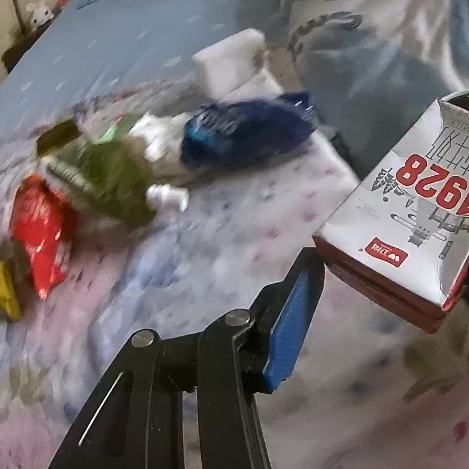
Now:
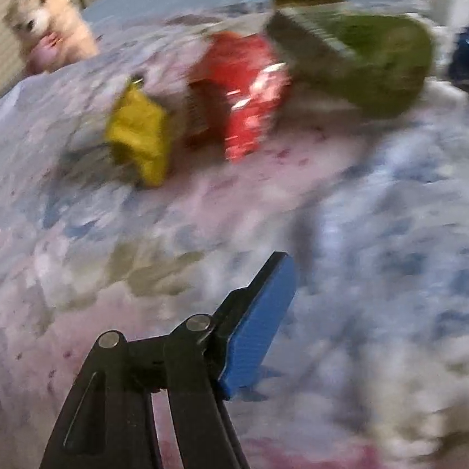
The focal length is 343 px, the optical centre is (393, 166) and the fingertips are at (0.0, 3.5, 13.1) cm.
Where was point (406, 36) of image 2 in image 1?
[118, 159]
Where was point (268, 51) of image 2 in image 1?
[45, 196]
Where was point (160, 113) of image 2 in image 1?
[0, 264]
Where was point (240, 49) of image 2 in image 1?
[28, 202]
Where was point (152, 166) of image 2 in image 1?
[10, 306]
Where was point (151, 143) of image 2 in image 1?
[3, 289]
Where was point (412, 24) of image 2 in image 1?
[121, 146]
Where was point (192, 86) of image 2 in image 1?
[11, 239]
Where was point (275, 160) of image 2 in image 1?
[75, 284]
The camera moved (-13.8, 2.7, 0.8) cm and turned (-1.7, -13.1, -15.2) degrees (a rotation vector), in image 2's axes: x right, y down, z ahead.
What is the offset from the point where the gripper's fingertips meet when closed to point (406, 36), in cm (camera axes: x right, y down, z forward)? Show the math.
In image 1: (118, 159)
Lens distortion: too large to triangulate
Estimated depth ~ 20.1 cm
Right of the camera ~ 0.8 cm
Down from the camera ~ -8.1 cm
Offset = (right, down, depth) - fingertips = (0.8, -8.1, 20.1) - (0.0, 3.5, 13.1) = (0.8, -11.6, 7.0) cm
Between the fingers? no
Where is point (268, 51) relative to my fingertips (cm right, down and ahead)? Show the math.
In image 1: (45, 196)
Lens distortion: too large to triangulate
Estimated depth ~ 19.8 cm
Right of the camera ~ -7.9 cm
Down from the camera ~ -7.3 cm
Offset = (right, down, depth) - fingertips = (-7.9, -7.3, 19.8) - (0.0, 3.5, 13.1) = (-7.9, -10.8, 6.7) cm
Between the fingers? no
